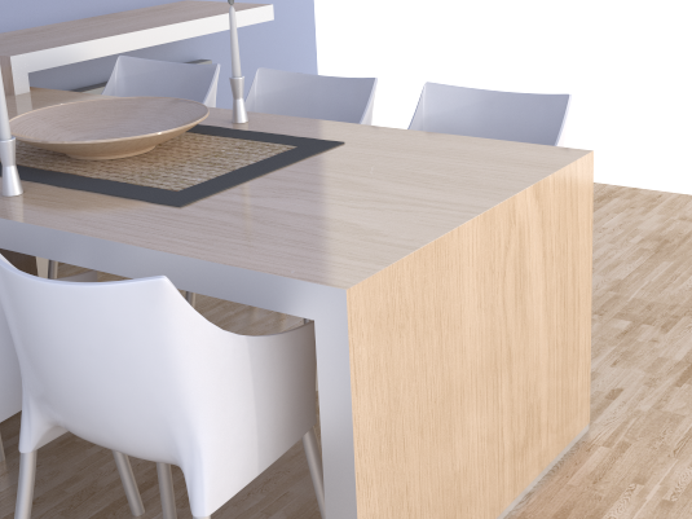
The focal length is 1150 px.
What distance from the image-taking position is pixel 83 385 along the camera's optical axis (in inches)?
75.2

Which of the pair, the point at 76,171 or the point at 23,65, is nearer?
the point at 76,171

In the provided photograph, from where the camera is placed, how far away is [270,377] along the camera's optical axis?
201 centimetres

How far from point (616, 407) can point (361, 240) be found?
3.87 ft

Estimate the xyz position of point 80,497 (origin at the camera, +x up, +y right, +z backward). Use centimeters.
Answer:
(-55, -61, -270)

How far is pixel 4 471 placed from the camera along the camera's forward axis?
2.84 metres

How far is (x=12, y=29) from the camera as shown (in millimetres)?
4092

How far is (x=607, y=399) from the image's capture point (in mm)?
3022

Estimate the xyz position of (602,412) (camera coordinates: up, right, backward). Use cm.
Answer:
(-39, 66, -296)

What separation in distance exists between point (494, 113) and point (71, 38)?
1582 millimetres

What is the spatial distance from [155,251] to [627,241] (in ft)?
8.19

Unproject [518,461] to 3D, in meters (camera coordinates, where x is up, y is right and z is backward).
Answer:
(-0.44, 0.38, -2.54)

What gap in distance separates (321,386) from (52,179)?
0.97 meters

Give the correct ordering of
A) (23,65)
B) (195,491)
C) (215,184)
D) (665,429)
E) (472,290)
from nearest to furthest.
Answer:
(195,491) → (472,290) → (215,184) → (665,429) → (23,65)

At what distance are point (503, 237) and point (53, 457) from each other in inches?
51.1

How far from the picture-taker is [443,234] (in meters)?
2.11

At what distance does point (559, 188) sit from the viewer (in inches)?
98.7

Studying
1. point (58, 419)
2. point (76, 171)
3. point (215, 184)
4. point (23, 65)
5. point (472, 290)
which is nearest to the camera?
point (58, 419)

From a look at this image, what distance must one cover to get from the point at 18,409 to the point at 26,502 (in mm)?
212

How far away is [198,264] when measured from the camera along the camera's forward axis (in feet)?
6.74

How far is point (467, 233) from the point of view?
7.17 feet

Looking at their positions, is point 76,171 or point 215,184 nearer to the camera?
point 215,184

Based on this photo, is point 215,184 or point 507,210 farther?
point 215,184
